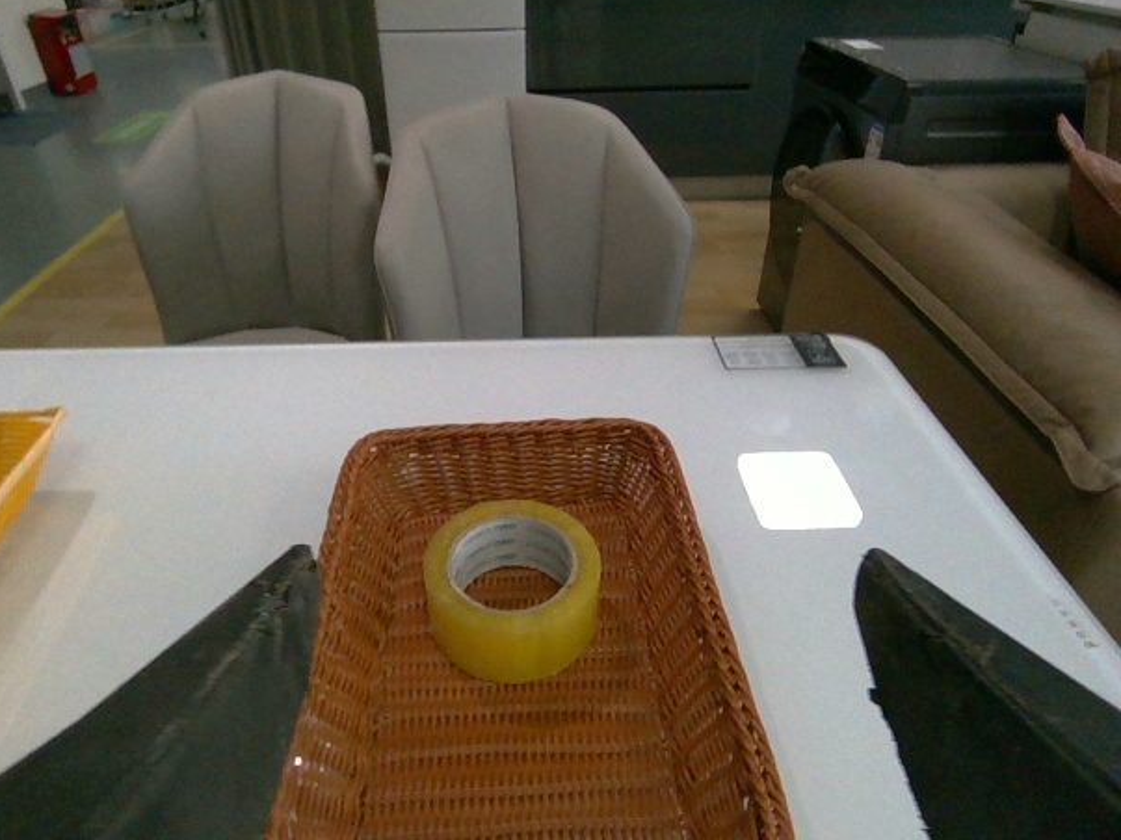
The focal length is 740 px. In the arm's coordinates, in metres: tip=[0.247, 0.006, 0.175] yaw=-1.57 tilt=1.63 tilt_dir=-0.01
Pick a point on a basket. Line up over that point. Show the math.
Basket: pixel (370, 694)
Where the gripper would land: below the picture
Gap right in the picture: about -0.108 m
Gap up in the picture: about 0.231 m
Picture right, in the arm's axes = (cos(yaw), sin(yaw)) = (cos(-1.57), sin(-1.57)) = (0.001, -1.000)
Picture up, in the arm's axes = (-sin(yaw), cos(yaw)) = (1.000, 0.001)
Move = gap right * picture right + gap up * picture up = -0.108 * (0.001, -1.000) + 0.231 * (1.000, 0.001) = (0.231, 0.108) m
Goal = tip + move = (0.247, 0.006) + (0.231, 0.108) = (0.478, 0.114) m
Length of the move = sqrt(0.231^2 + 0.108^2) = 0.255 m
Already lined up (within 0.02 m)? 0.255 >= 0.02, so no
